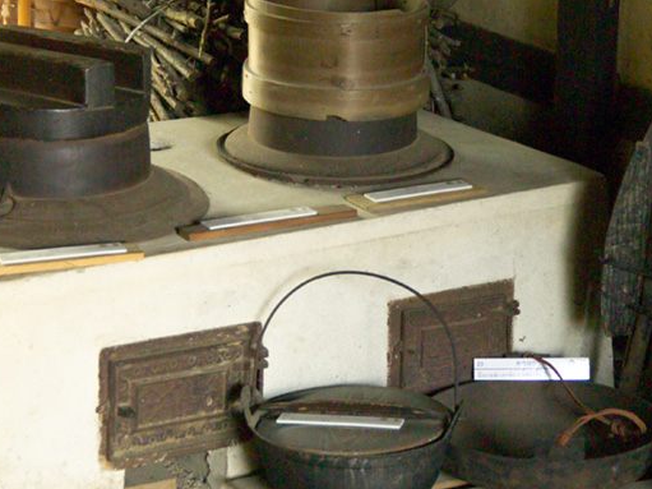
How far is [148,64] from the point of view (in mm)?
4347

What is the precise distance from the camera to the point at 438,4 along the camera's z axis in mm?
5451

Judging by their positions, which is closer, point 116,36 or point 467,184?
point 467,184

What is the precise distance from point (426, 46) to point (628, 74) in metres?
0.64

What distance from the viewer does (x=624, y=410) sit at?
14.6ft

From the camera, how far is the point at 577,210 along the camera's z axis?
15.5 ft

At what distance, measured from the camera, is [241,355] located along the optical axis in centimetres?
429

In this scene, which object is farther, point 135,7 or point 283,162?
point 135,7

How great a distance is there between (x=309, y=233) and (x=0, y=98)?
840mm

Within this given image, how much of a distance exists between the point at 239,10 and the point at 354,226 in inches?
49.8

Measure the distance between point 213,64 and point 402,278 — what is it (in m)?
1.23

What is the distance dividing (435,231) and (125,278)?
2.95 ft

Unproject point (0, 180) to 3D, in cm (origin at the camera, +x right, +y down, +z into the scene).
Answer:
(-82, -16, 426)

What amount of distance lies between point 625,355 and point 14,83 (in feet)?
5.90

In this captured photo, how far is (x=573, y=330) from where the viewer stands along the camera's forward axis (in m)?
4.86

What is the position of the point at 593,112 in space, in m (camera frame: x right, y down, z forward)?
(0.81, -0.40, 5.13)

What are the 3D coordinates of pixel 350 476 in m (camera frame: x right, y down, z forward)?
(0.06, 0.55, 4.01)

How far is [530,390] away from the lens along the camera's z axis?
15.4ft

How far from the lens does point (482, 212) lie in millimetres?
4551

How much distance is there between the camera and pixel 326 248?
4.32 metres

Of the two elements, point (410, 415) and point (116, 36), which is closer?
point (410, 415)
